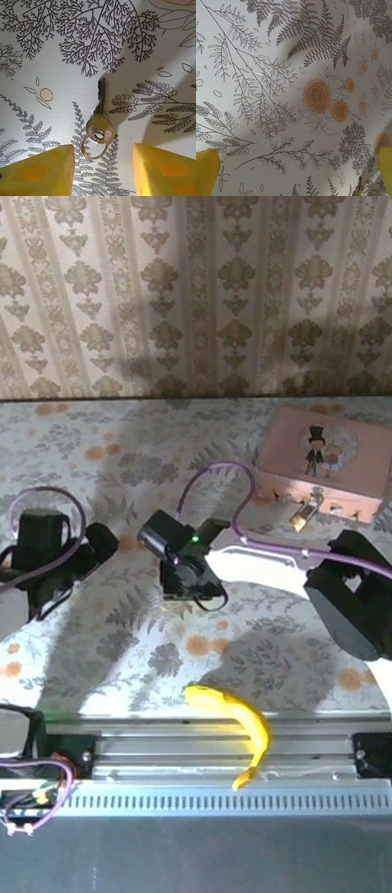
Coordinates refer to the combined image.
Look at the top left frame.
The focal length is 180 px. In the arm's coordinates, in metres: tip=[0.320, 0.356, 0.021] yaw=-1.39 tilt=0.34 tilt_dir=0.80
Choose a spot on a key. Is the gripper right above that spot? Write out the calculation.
Key: pixel (100, 111)
Where the gripper would land: (105, 147)
Offset right in the image ≈ -0.002 m
Offset up in the image ≈ 0.020 m
Image right, in the arm's axes = (cos(yaw), sin(yaw)) = (cos(-1.39), sin(-1.39)) = (0.180, -0.984)
Image up, in the arm's axes = (-sin(yaw), cos(yaw)) = (0.984, 0.180)
Move = offset right × image right + offset up × image up = -0.002 × (0.180, -0.984) + 0.020 × (0.984, 0.180) = (0.019, 0.006) m
New position = tip + move = (0.320, 0.356) + (0.019, 0.006) = (0.339, 0.362) m
Length of the move = √(0.019² + 0.006²) = 0.01992 m
Lined up (within 0.02 m)? 0.01992 < 0.02, so yes
